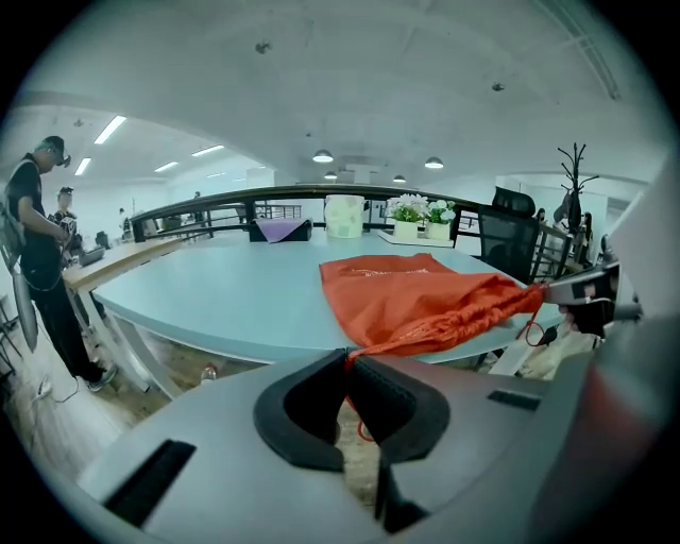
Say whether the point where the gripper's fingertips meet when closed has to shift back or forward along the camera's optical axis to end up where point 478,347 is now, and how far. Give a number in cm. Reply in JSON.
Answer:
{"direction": "forward", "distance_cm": 3.5}

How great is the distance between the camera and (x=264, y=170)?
13.921 ft

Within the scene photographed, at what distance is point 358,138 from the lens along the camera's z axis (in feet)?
12.453

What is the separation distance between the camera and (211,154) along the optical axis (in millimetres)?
3325

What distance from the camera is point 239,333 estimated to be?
156mm

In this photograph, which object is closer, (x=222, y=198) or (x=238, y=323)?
(x=238, y=323)

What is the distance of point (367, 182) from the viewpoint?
18.229 ft

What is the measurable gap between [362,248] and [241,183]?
5.686 m

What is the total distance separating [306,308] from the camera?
0.208 metres

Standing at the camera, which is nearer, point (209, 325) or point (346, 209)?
point (209, 325)

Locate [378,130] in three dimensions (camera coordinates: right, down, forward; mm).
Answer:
(991, -3718, 3391)

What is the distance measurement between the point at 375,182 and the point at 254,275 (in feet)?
21.466

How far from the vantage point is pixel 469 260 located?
18.17 inches

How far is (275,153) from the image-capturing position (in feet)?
11.372

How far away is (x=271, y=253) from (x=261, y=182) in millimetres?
5298

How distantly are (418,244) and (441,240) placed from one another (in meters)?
0.117

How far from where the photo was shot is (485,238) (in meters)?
0.820

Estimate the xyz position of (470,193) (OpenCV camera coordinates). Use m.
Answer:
(3.674, -2.191, 3.601)

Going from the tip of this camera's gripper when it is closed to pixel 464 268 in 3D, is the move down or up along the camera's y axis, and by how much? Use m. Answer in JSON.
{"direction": "up", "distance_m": 0.060}

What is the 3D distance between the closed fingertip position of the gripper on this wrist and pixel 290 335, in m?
0.083

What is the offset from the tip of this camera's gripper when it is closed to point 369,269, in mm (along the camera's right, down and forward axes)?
(43, -56, 182)

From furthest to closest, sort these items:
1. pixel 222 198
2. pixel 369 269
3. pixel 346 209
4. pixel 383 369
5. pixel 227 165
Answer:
1. pixel 227 165
2. pixel 222 198
3. pixel 346 209
4. pixel 369 269
5. pixel 383 369

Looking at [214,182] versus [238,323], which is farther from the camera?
[214,182]

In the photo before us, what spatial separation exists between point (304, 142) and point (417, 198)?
190.16 inches

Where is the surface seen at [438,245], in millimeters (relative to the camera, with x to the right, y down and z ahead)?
(415, -105, 624)

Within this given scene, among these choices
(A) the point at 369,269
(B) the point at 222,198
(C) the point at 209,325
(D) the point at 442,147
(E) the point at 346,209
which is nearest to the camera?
(C) the point at 209,325

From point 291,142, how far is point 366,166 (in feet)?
8.913
